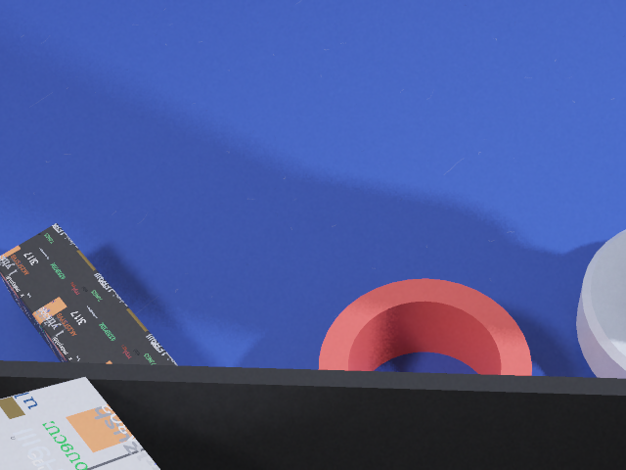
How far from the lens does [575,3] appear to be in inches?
28.60

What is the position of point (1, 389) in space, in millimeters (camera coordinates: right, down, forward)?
(-115, 57, 357)

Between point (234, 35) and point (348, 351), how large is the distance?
0.337 meters

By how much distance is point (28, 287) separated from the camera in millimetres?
547

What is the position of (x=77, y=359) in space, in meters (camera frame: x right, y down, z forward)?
(-0.124, 0.066, 0.512)

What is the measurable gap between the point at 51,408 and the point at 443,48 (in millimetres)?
467

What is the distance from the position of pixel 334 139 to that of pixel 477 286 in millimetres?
155

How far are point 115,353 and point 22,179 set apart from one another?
201mm

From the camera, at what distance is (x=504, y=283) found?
565 mm

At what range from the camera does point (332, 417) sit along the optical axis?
0.351 m

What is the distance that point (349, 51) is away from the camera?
714 millimetres

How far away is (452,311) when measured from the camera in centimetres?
50.3

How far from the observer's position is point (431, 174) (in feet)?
2.055

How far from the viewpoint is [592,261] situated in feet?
1.736

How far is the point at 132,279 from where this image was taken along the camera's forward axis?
1.947 ft

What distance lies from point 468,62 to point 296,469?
1.301 ft

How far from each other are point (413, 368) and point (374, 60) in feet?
0.871

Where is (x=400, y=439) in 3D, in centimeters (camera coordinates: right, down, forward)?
(3.3, 7.6, 35.8)
